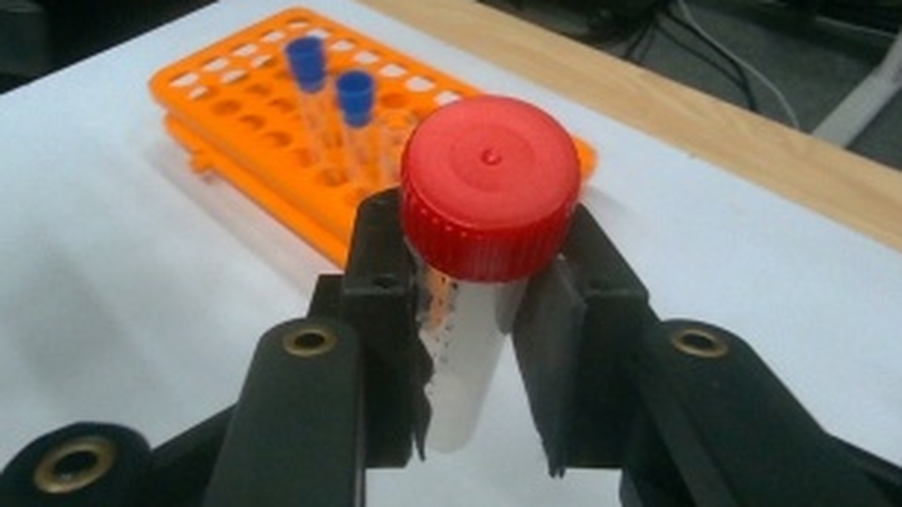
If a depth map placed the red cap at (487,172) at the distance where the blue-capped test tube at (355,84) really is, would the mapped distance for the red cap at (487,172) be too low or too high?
Too high.
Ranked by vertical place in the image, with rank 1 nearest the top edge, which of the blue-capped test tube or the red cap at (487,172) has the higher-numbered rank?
The red cap.
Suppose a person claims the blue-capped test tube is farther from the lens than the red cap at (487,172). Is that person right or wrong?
Right.
